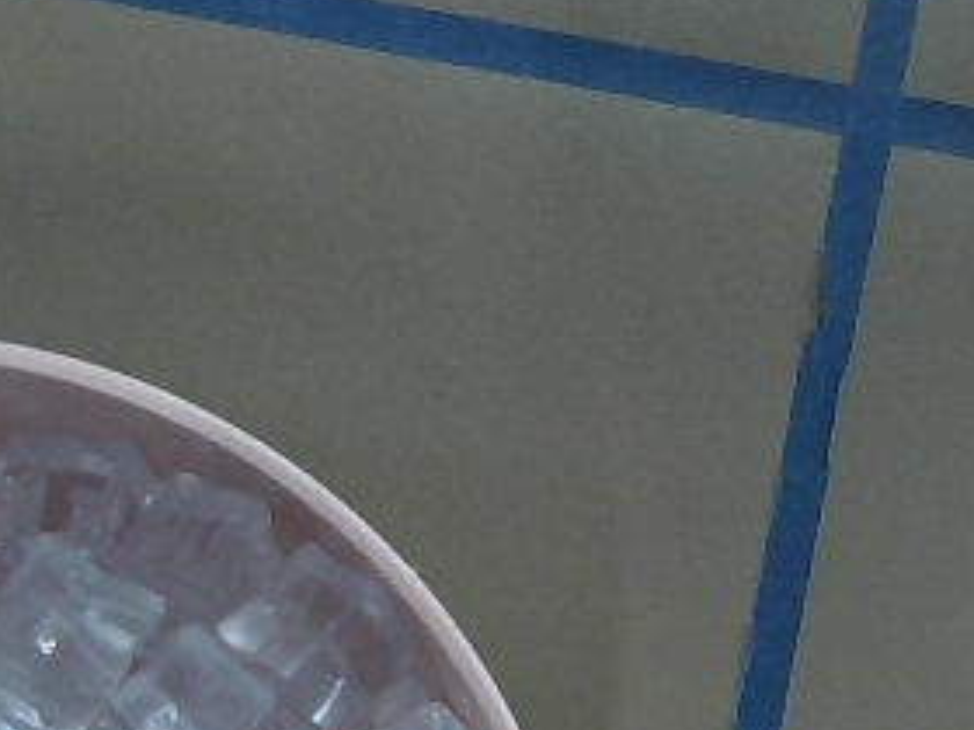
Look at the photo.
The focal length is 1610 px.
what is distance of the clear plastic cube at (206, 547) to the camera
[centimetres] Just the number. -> 27.1
